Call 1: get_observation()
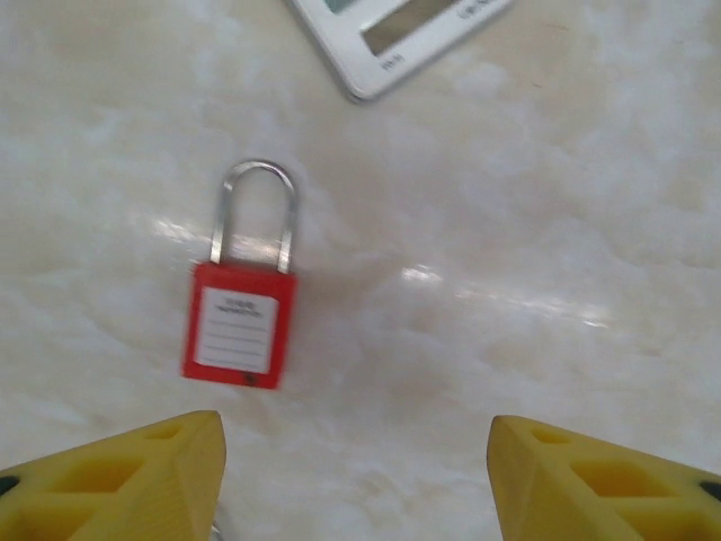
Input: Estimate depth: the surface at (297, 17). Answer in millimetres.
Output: about 171 mm
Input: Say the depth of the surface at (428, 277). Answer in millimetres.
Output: about 192 mm
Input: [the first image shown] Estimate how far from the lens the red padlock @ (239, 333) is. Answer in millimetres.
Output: about 171 mm
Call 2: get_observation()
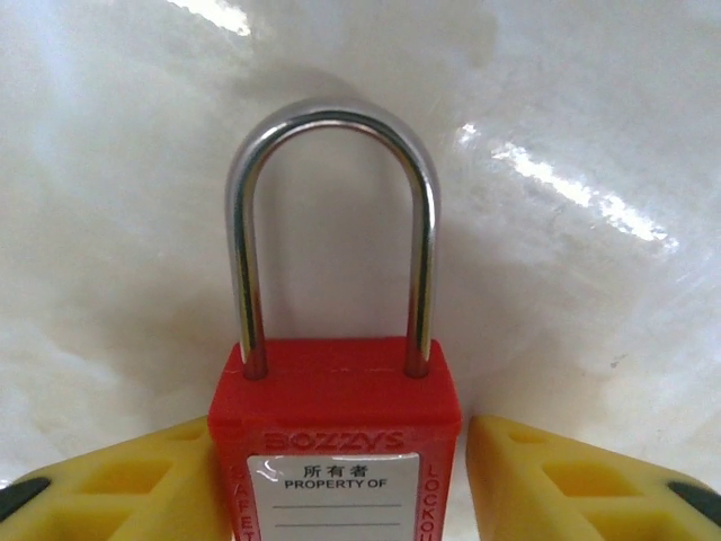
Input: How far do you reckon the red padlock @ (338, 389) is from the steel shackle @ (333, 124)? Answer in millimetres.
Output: about 40 mm
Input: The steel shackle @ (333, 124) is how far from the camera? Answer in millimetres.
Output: about 59 mm
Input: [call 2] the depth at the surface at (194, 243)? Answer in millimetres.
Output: about 74 mm
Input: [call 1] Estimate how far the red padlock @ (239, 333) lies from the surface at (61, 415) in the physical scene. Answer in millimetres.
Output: about 92 mm
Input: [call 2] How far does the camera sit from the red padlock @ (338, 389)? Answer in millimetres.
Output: about 71 mm
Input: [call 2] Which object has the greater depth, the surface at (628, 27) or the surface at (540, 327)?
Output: the surface at (540, 327)
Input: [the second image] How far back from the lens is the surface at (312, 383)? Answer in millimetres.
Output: about 72 mm
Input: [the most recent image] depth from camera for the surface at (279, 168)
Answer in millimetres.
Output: about 69 mm
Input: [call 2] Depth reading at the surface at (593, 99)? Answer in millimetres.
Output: about 65 mm
